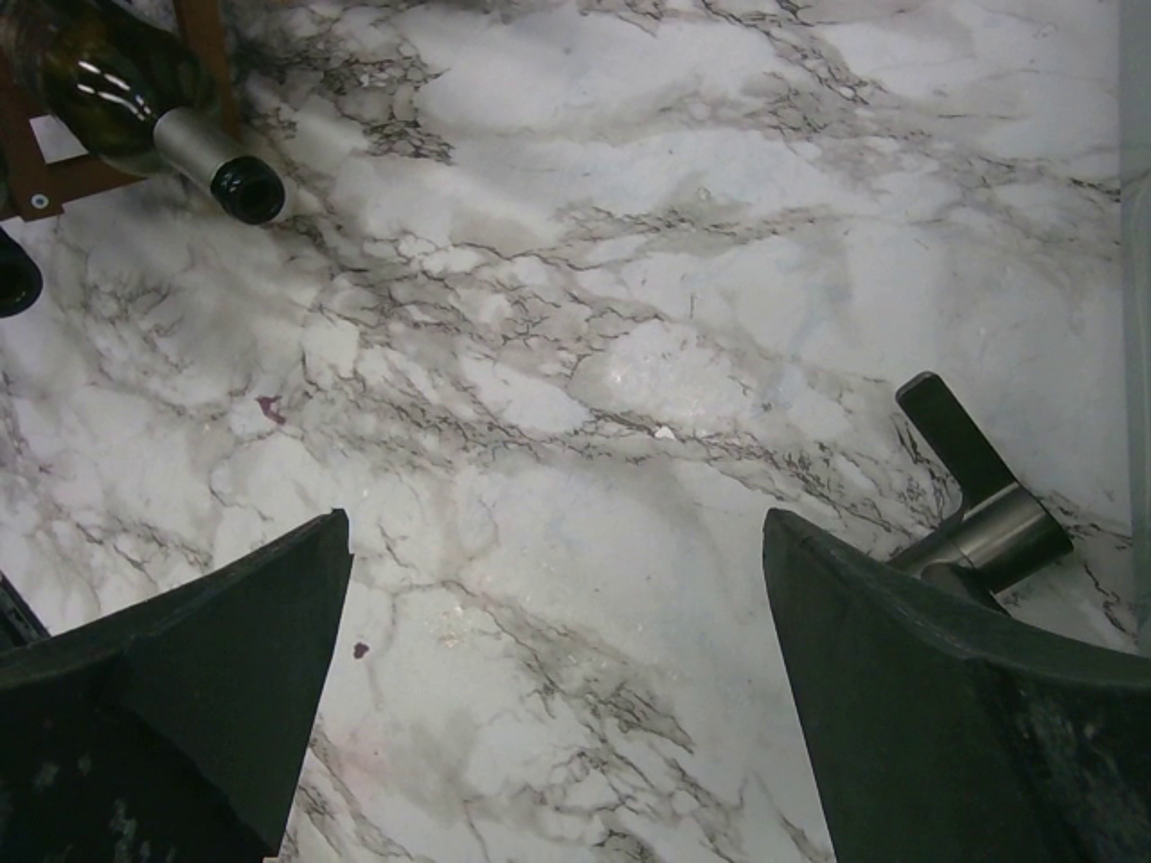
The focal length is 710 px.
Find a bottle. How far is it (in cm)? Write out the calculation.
Position in the image: (121, 81)
Endpoints: (94, 153), (192, 52)
Span in the image = sqrt((192 - 94)**2 + (153 - 52)**2) = 141 px
True span ~ 7.1 cm
Depth = focal length * true span / span in the image = 710 * 7.1 / 141 = 35.8 cm
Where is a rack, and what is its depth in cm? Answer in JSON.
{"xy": [42, 187], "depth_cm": 37.4}
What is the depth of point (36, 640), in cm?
45.0
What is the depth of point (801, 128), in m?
0.304
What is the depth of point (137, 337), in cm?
45.5
